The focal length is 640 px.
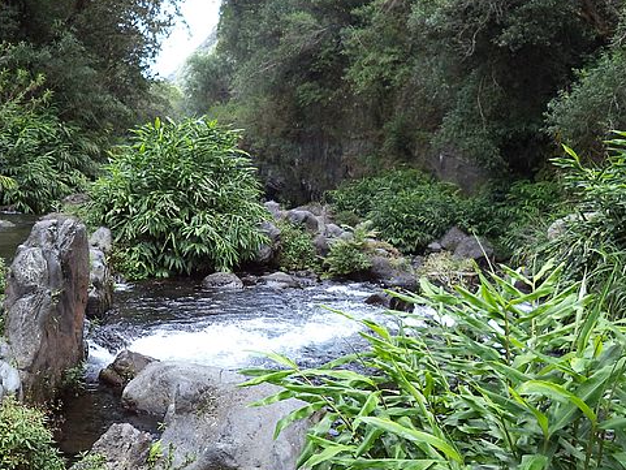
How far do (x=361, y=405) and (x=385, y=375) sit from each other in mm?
159

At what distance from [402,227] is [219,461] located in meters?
9.35

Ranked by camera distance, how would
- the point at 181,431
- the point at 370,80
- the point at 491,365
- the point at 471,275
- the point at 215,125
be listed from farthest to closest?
the point at 370,80
the point at 215,125
the point at 471,275
the point at 181,431
the point at 491,365

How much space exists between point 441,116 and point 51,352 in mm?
12012

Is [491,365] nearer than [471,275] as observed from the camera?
Yes

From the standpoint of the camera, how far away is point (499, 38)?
1161 cm

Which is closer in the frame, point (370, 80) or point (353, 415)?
point (353, 415)

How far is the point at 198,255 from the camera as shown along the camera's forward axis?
9560 mm

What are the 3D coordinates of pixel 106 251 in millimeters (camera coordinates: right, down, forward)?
(-2910, 245, 8882)

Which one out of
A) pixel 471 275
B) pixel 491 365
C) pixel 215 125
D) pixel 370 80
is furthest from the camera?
pixel 370 80

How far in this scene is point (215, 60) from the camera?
2766cm

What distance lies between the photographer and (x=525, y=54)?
481 inches

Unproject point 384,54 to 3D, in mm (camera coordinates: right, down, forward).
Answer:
(1659, -4189, 15049)

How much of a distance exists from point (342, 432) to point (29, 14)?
19905mm

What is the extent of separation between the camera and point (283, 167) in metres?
19.7

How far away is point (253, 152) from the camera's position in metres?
20.1

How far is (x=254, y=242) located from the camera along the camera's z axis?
10.1m

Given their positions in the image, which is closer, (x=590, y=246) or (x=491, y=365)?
(x=491, y=365)

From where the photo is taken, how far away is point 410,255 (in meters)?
12.1

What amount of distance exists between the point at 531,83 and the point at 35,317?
10.6m

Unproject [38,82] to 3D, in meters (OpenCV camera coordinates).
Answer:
(-7.10, -3.91, 16.54)

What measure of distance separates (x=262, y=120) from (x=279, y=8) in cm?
320

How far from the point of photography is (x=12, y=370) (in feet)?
13.2
